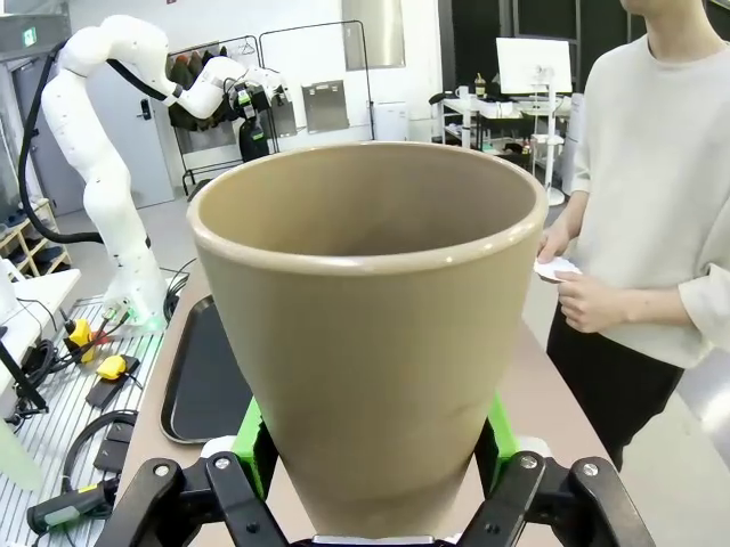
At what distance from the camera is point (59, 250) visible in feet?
9.368

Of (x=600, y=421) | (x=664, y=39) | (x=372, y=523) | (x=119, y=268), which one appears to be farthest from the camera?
(x=119, y=268)

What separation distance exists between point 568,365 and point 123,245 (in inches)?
39.30

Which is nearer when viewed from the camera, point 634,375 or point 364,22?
point 634,375

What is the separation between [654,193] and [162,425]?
0.759m

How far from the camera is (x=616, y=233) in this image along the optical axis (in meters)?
0.572

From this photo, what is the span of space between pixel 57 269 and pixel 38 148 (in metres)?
2.022

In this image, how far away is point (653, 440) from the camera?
4.098 feet

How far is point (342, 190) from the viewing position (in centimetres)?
12.3

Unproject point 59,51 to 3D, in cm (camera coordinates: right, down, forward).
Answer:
(-66.7, -50.9, 61.4)

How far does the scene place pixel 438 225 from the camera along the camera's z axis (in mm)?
121

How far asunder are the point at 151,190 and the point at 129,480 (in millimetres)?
3995

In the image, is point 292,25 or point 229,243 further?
point 292,25

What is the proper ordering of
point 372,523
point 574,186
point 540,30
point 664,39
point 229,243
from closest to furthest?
point 229,243 < point 372,523 < point 664,39 < point 574,186 < point 540,30

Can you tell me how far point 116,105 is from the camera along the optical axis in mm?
3206

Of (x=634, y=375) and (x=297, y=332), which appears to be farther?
(x=634, y=375)

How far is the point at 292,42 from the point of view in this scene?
3414mm

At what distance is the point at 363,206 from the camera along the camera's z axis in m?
0.126

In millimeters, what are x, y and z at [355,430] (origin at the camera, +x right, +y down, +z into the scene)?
(-2, 30, 82)

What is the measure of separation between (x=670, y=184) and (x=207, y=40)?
4061mm

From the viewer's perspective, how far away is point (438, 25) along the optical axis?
11.659 ft

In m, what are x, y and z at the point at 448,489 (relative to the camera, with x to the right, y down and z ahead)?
(0.025, 0.061, 0.112)

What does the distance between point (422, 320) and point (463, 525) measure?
1.272 feet
